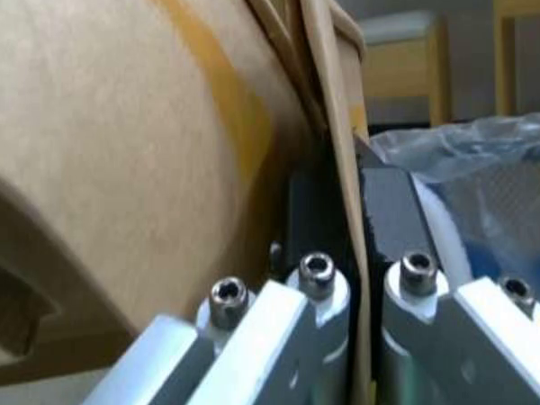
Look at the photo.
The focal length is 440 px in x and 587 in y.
point (x=434, y=93) or point (x=218, y=121) farther away: Point (x=434, y=93)
point (x=220, y=121) range from camera: 126 millimeters
estimated depth of point (x=201, y=59): 124 millimeters
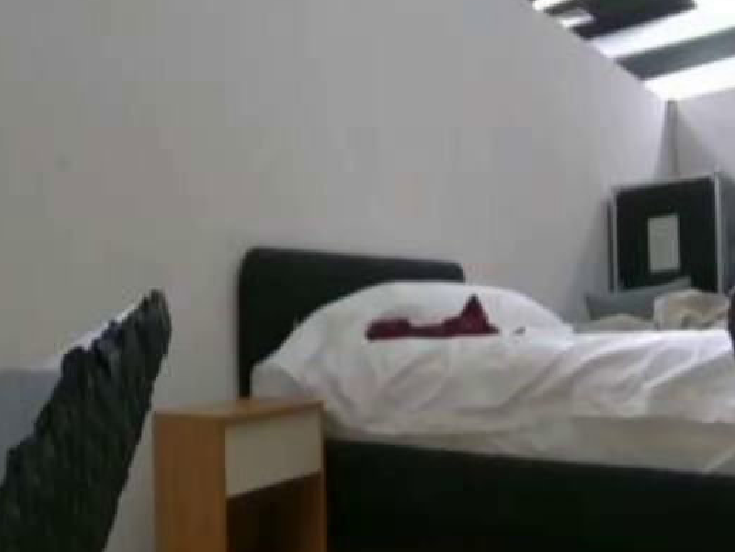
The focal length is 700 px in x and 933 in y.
point (x=285, y=162) or point (x=725, y=275) farther away: Point (x=725, y=275)
point (x=523, y=470) range from camera: 1751 millimeters
estimated depth of point (x=130, y=71): 2273 millimeters
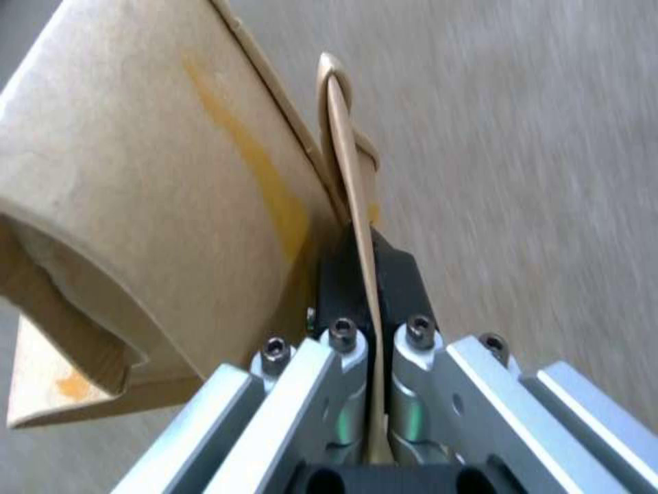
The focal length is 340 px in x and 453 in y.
point (x=283, y=318) or point (x=501, y=103) farther away: Point (x=501, y=103)
point (x=277, y=301) range from camera: 124 millimeters
estimated depth of point (x=476, y=175): 303 millimeters
